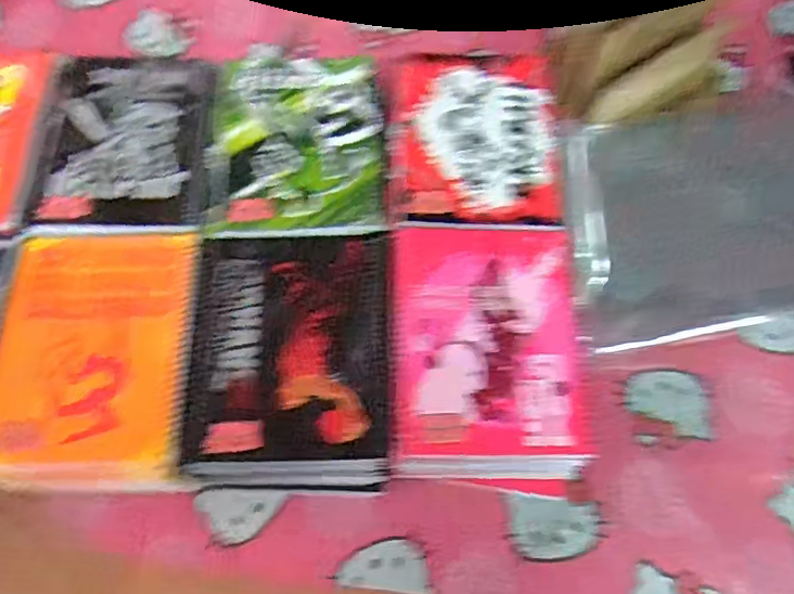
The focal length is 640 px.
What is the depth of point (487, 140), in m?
0.61
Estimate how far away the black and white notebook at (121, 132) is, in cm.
60.8
